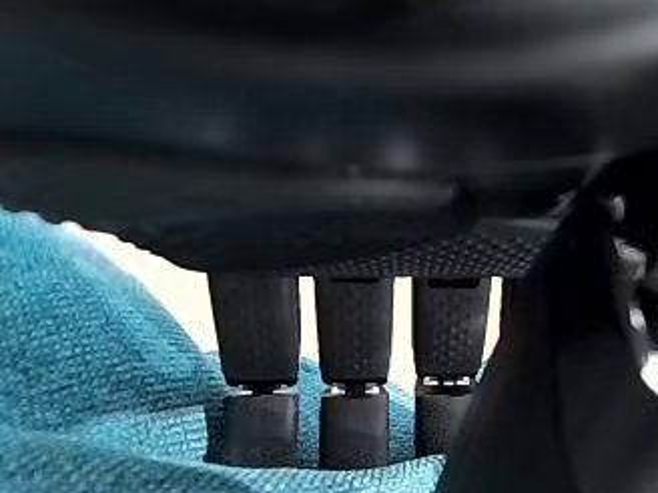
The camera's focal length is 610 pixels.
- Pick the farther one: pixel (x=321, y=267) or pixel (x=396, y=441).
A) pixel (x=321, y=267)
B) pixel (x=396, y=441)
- B
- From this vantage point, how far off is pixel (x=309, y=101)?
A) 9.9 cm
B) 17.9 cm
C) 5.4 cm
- C
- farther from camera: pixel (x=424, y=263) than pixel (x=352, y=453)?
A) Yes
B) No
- B
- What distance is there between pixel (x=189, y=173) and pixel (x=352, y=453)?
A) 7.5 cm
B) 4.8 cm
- A
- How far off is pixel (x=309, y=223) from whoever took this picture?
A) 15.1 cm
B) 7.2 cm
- B
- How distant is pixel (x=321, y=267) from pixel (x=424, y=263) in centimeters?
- 1.7 cm
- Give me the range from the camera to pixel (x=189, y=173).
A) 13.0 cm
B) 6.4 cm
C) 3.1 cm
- B
